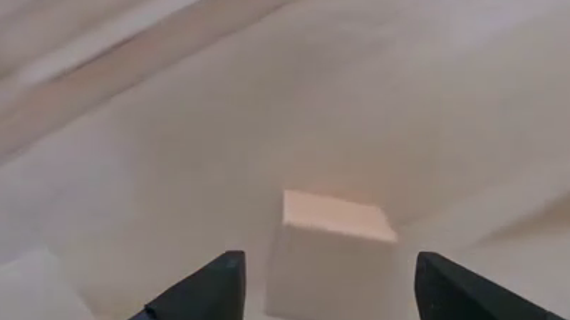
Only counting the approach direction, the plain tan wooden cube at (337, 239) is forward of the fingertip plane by 2 cm.
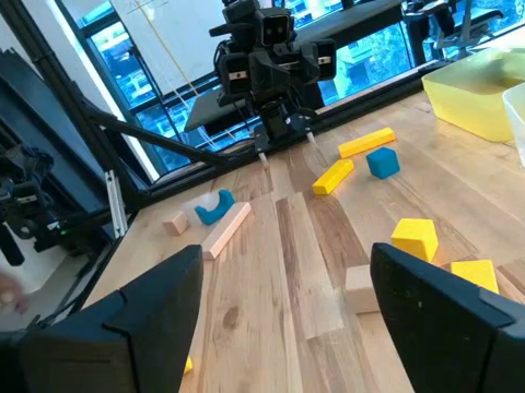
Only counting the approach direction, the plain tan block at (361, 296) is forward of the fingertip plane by 15 cm.
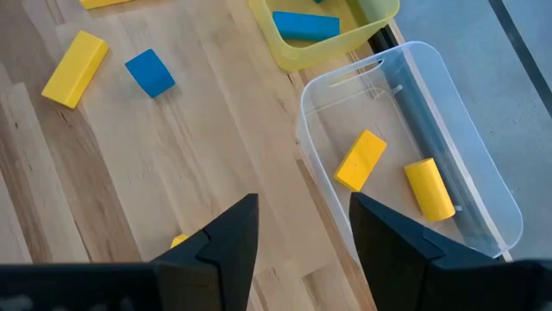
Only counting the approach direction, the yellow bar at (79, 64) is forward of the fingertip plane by 19 cm.
